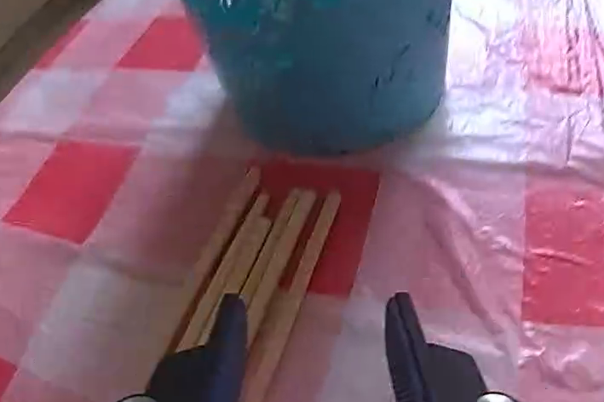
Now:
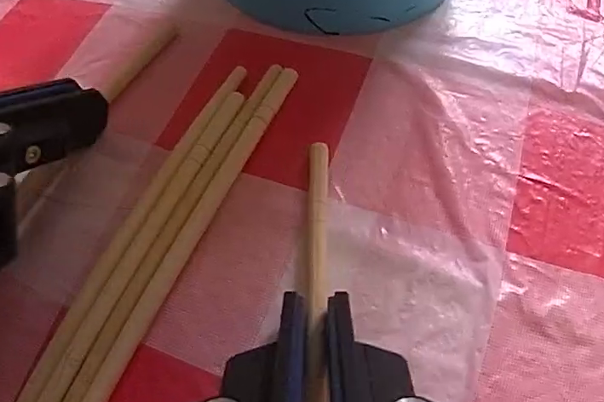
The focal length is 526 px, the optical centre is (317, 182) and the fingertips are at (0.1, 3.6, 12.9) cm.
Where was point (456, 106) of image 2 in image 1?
[461, 201]
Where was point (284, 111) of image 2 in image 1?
[308, 230]
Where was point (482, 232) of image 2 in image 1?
[498, 308]
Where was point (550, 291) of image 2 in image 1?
[565, 348]
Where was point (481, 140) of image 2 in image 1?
[487, 227]
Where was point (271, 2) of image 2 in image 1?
[284, 133]
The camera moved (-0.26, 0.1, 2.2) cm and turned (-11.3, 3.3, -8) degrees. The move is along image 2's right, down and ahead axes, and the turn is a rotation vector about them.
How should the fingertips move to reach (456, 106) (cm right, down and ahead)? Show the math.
In image 1: (461, 201)
Lens distortion: small
Without the rotation = (461, 201) rotated by (11.3, -3.3, 8) degrees = (433, 115)
Disparity in x = 433 - 456 = -23 px
Pixels from centre = 433 - 317 = 116 px
Depth = (focal length * move right - pixels from centre * move ahead) / disparity = (526 * (-0.26) - 116 * 2.2) / (-23) = (-136.76 - 255.2) / (-23) = -391.96 / (-23) = 17.0 cm
Right of the camera: about 4.7 cm
Down from the camera: about -2.5 cm
Offset = (right, down, depth) - fingertips = (4.7, -2.5, 17.0) - (0.1, 3.6, 12.9) = (4.6, -6.1, 4.1) cm
Between the fingers? no
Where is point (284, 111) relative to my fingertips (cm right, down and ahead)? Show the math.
In image 1: (308, 230)
Lens distortion: small
Without the rotation = (308, 230) rotated by (11.3, -3.3, 8) degrees = (278, 122)
Disparity in y = 122 - 111 = 11 px
Pixels from centre = 122 - 182 = -60 px
Depth = (focal length * move down - pixels from centre * move ahead) / disparity = (526 * 0.1 - (-60) * 2.2) / 11 = (52.6 - (-132)) / 11 = 184.6 / 11 = 16.8 cm
Right of the camera = (x - centre x) * depth / focal length = (284 - 317) * 16.8 / 526 = -1.1 cm
Down from the camera = (y - centre y) * depth / focal length = (111 - 182) * 16.8 / 526 = -2.3 cm
Offset = (right, down, depth) - fingertips = (-1.1, -2.3, 16.8) - (0.1, 3.6, 12.9) = (-1.2, -5.9, 3.9) cm
Between the fingers? no
